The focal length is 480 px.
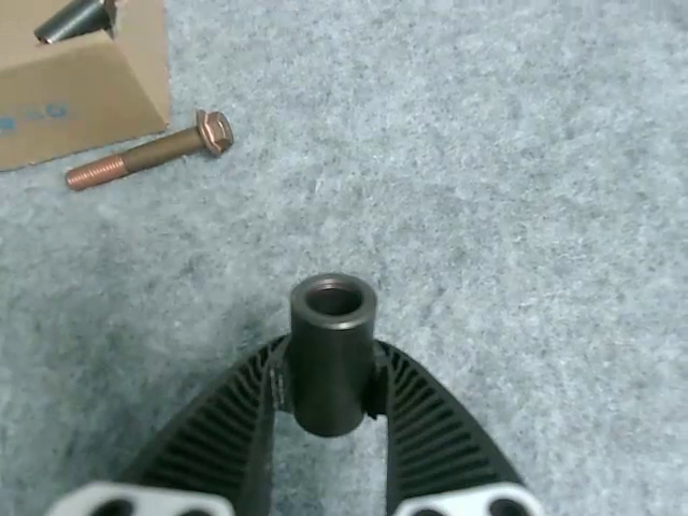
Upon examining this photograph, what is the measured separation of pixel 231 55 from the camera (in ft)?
0.804

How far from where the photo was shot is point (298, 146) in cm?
21.4

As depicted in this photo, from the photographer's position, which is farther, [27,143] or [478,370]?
[27,143]

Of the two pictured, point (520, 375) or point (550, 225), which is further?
point (550, 225)

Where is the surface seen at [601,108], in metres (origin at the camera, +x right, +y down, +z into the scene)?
(0.104, -0.064, 0.206)

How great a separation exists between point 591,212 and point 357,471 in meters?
0.125

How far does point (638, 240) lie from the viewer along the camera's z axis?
0.576 ft

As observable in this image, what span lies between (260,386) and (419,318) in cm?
7.9

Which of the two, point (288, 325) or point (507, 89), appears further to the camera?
point (507, 89)

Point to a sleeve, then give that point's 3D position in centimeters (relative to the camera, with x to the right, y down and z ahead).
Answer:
[332,323], at (-0.5, 1.4, 10.4)

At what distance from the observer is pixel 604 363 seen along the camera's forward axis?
0.158m

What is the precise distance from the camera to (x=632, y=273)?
0.558 ft

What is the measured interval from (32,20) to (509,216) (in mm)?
283

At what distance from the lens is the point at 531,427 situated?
0.152 meters

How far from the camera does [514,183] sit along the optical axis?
7.58 inches

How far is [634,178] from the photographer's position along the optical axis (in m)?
0.188

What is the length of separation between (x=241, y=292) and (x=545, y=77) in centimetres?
16.2

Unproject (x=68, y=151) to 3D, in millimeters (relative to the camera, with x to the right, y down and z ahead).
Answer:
(-132, -49, 224)
